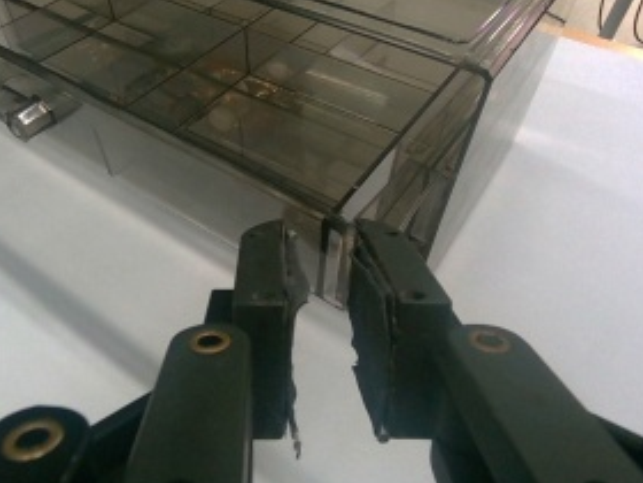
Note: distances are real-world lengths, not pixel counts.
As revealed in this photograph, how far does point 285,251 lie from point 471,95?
5.6 centimetres

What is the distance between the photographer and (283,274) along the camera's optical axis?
0.261 ft

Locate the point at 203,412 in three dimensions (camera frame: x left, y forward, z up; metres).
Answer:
(0.014, 0.056, -0.020)

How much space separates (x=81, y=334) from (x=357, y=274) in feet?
0.46

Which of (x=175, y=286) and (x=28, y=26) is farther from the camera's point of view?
(x=28, y=26)

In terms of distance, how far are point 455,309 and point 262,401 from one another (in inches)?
5.57

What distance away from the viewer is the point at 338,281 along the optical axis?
94 mm

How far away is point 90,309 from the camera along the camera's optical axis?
19.3cm

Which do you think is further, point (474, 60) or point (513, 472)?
point (474, 60)

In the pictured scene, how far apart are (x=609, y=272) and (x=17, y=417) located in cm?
22.6

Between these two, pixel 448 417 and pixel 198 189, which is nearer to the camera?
pixel 448 417

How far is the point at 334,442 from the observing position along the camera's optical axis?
0.549ft

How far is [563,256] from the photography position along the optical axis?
0.733 ft

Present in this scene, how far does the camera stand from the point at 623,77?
1.062ft

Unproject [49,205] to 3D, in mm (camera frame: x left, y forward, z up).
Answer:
(130, 227, 17)

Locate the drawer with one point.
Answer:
(251, 86)

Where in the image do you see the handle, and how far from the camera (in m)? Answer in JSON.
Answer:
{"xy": [5, 102], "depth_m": 0.130}

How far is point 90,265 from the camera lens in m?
0.21

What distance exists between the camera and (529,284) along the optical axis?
0.21m
